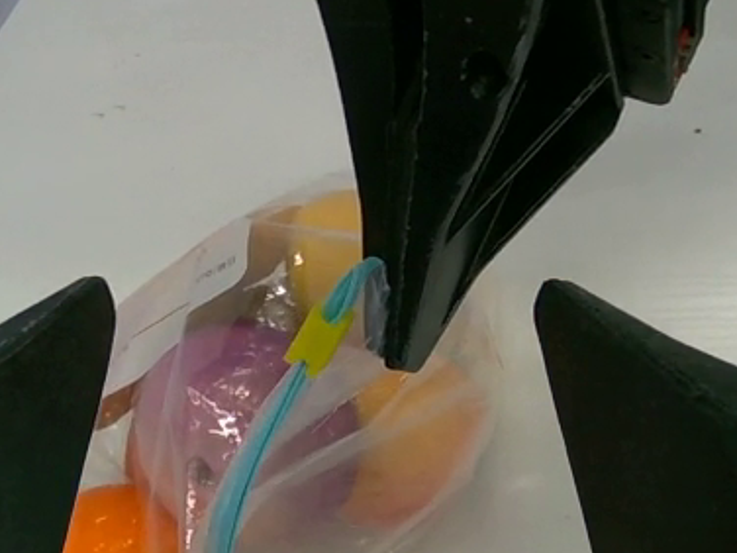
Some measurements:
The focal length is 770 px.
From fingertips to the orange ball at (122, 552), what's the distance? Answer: About 6.0 inches
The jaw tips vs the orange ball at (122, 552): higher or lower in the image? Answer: Higher
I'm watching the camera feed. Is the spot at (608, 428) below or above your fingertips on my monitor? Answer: Below
